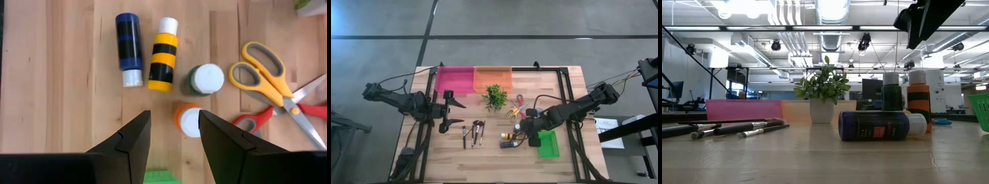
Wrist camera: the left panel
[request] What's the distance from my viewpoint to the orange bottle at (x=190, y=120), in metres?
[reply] 0.150 m
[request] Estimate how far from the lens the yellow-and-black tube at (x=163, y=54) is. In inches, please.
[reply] 8.6 in
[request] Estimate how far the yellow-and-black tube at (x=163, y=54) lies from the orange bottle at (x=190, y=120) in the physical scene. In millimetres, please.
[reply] 104 mm
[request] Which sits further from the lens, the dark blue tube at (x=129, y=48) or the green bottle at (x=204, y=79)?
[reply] The dark blue tube
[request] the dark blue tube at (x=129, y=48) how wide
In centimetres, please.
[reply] 3.1 cm
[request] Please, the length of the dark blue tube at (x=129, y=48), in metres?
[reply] 0.099 m
